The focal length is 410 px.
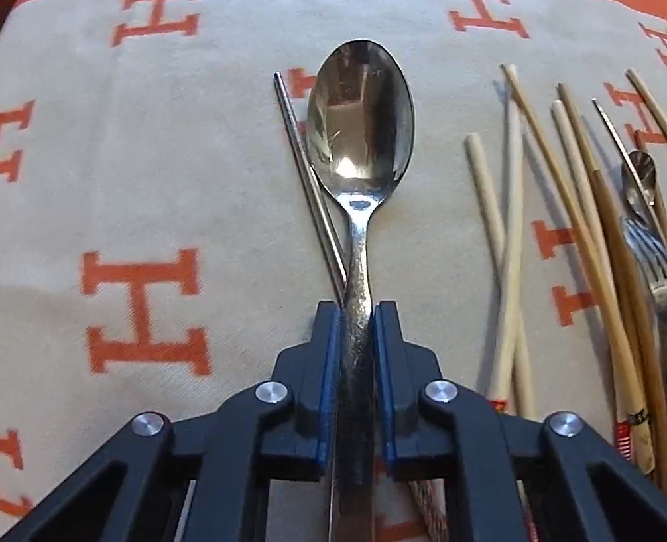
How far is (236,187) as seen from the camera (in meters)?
0.14

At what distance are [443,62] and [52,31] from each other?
0.21m

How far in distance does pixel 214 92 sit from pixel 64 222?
0.270 ft

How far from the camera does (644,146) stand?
0.541ft

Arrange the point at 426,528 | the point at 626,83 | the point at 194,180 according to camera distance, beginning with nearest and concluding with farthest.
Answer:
1. the point at 426,528
2. the point at 194,180
3. the point at 626,83

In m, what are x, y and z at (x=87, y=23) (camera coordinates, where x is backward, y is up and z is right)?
(-0.159, 0.123, -0.135)

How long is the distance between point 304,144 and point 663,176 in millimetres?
191

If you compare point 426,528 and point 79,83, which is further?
point 79,83

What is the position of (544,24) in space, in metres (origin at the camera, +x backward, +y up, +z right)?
(-0.182, 0.139, 0.123)

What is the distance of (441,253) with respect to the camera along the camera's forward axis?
145 millimetres

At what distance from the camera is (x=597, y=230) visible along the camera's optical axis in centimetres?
15.0

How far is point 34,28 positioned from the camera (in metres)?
0.16

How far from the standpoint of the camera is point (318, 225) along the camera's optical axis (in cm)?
14.4

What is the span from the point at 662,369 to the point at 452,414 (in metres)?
0.14

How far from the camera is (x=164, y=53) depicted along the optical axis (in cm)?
15.7

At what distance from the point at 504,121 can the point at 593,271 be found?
77mm

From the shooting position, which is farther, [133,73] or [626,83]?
[626,83]

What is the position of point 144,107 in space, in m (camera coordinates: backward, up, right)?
(-0.150, 0.066, -0.081)

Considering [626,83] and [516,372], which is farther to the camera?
[626,83]

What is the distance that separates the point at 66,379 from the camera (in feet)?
0.40

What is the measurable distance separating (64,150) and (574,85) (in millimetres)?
251

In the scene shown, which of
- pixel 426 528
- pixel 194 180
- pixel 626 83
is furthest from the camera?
pixel 626 83

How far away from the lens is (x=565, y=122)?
162mm
